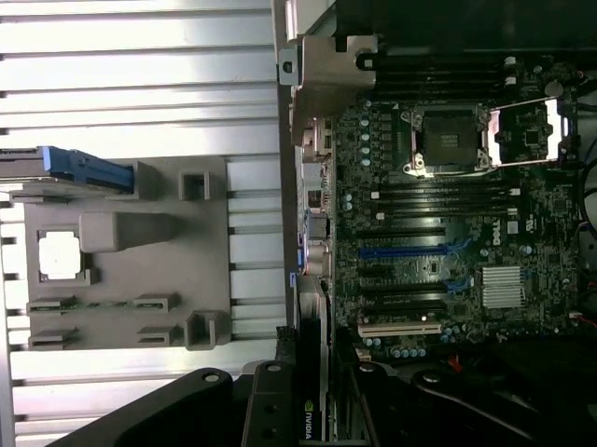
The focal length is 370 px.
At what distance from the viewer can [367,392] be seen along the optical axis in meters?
0.09

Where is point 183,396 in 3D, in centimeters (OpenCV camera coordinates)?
(-2.8, 4.1, 8.9)

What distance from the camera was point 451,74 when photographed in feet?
1.26

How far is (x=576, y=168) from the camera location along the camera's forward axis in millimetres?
392

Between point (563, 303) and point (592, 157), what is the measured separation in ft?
0.53

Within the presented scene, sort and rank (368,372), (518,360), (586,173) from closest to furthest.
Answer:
(368,372)
(518,360)
(586,173)

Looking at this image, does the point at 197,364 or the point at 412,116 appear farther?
the point at 197,364

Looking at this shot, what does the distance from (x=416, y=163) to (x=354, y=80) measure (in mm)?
289

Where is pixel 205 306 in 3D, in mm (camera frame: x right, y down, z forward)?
(-102, 88, 405)

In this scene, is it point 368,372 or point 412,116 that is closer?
point 368,372

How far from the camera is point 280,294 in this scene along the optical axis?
0.41 meters

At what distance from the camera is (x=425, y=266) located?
39.4 cm

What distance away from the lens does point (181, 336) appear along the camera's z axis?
400 millimetres

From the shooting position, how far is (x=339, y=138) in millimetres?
387

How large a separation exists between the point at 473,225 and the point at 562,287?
0.12 m

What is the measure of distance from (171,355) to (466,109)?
1.378 ft

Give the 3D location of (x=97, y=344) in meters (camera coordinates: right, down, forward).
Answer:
(-0.221, 0.128, 0.401)

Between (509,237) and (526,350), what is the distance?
0.384ft

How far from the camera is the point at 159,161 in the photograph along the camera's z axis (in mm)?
400

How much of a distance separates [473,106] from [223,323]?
35.7 cm

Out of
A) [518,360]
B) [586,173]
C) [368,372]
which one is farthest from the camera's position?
[586,173]

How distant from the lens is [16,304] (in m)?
0.41
